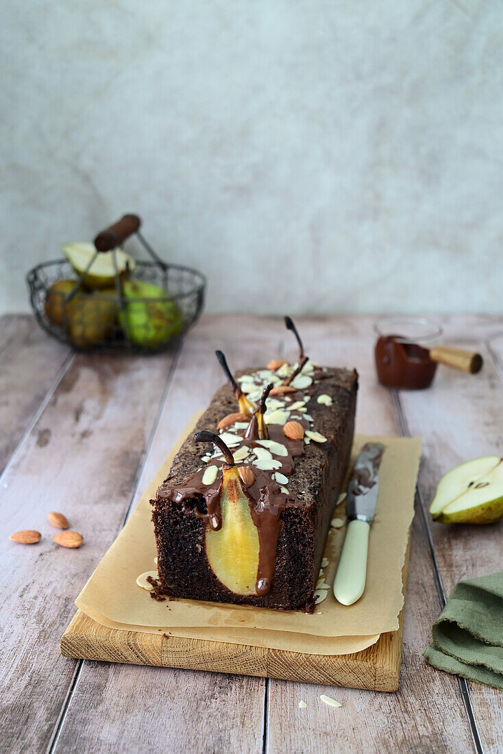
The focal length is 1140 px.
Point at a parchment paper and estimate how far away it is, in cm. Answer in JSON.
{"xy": [262, 622], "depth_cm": 76.5}
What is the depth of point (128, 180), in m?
1.386
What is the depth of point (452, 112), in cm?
133.1
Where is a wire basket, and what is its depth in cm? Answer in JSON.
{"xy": [121, 303], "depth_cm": 123.6}
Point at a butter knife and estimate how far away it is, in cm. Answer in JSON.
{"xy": [359, 524], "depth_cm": 85.6}
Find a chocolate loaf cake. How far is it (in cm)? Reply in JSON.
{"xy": [257, 489], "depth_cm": 76.2}
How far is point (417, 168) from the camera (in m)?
1.360
